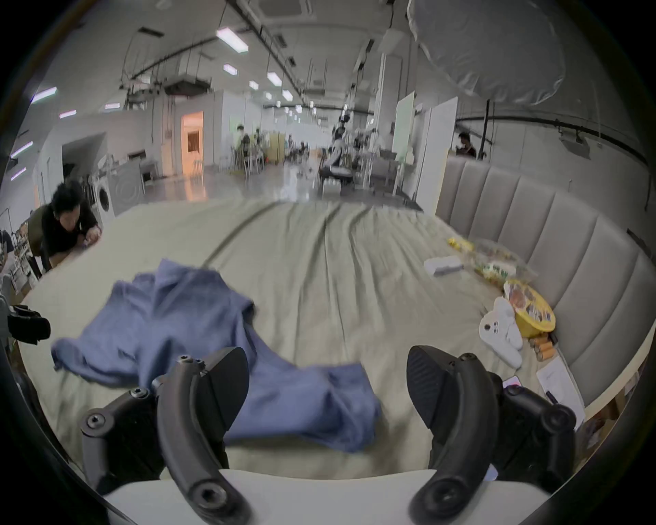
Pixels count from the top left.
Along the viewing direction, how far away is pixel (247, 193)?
3.3 m

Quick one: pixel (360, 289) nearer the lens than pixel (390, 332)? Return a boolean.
false

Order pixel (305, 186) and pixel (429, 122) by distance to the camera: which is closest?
pixel (429, 122)

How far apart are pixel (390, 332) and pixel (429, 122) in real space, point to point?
3.6 m

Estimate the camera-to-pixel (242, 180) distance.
4.2 m

